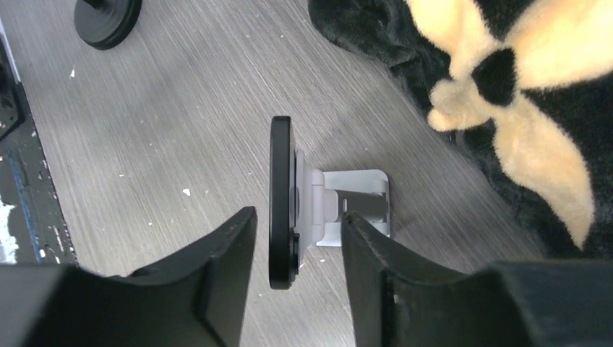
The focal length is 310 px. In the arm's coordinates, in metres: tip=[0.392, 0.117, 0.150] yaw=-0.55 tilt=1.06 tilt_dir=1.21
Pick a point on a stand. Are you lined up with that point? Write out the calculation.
Stand: at (105, 17)
Going straight down, the gripper lands at: (296, 215)
Error right in the picture ≈ -0.319 m
Error up in the picture ≈ 0.270 m
Picture right, in the arm's axes = (cos(yaw), sin(yaw)) = (cos(-0.55), sin(-0.55)) = (0.853, -0.523)
Picture up, in the arm's axes = (-sin(yaw), cos(yaw)) = (0.523, 0.853)
Move = error right * picture right + error up * picture up = -0.319 * (0.853, -0.523) + 0.270 * (0.523, 0.853) = (-0.131, 0.397) m
New position = tip + move = (0.392, 0.117) + (-0.131, 0.397) = (0.261, 0.514) m
Length of the move = sqrt((-0.131)^2 + 0.397^2) = 0.418 m
Lined up (within 0.02 m)? 0.418 >= 0.02, so no
